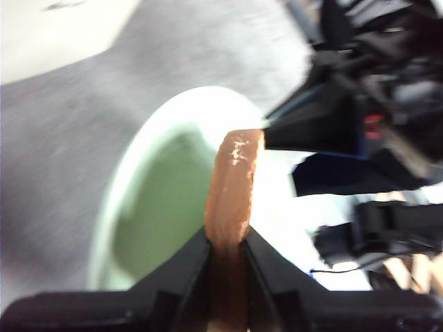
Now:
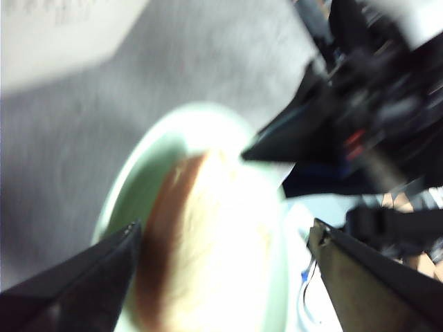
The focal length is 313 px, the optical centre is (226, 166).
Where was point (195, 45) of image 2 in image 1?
[190, 43]
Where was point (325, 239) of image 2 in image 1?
on the gripper
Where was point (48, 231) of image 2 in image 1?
[44, 231]
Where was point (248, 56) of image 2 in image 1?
[244, 55]
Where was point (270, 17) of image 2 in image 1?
[264, 18]
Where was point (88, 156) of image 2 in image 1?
[84, 153]
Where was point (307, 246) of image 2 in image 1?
[315, 245]
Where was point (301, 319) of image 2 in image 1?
hidden
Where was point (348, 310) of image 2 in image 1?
on the gripper
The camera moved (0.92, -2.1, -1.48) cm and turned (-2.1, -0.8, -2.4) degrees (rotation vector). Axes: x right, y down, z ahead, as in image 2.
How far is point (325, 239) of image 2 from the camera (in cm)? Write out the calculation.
In image 1: it moves with the camera, so can't triangulate
Estimated depth ≈ 11.5 cm
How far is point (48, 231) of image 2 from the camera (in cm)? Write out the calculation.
In image 1: (44, 231)
Lens distortion: small
With the camera's turn undone = (44, 231) rotated by (2.1, 0.8, 2.4) degrees = (49, 211)
Disparity in y = 211 − 231 = -20 px
Pixels from centre = 211 − 166 = 45 px
Depth = (focal length × move down − pixels from centre × move ahead) / disparity = (313 × (-2.1) − 45 × (-1.48)) / (-20) = (-657.3 − (-66.6)) / (-20) = -590.7 / (-20) = 29.5 cm
